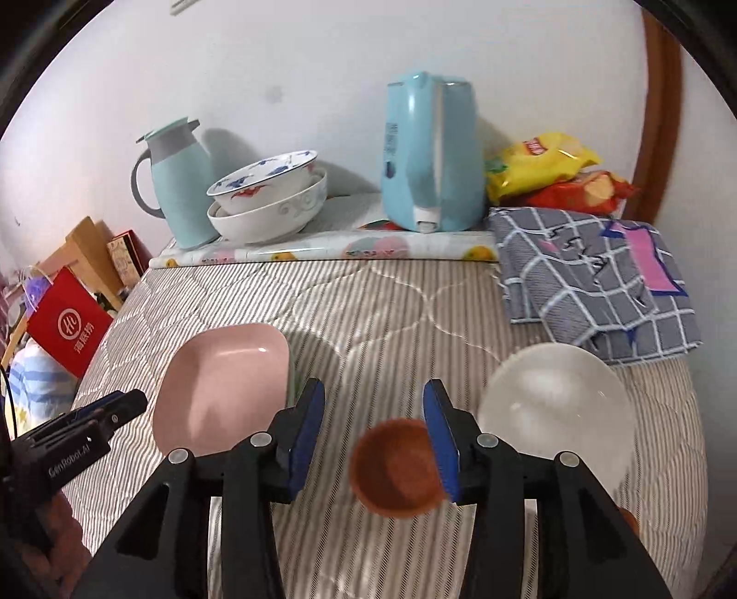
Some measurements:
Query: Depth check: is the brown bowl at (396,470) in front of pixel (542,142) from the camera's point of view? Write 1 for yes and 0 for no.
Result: 1
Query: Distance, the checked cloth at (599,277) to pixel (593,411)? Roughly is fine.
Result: About 148 millimeters, straight-line.
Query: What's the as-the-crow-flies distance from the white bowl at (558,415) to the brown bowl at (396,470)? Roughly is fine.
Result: roughly 138 millimeters
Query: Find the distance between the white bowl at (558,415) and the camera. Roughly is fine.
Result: I'd say 187 millimeters.
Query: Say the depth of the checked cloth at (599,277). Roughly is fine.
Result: Approximately 231 millimeters.
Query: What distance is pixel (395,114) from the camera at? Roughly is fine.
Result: Close to 273 millimeters.
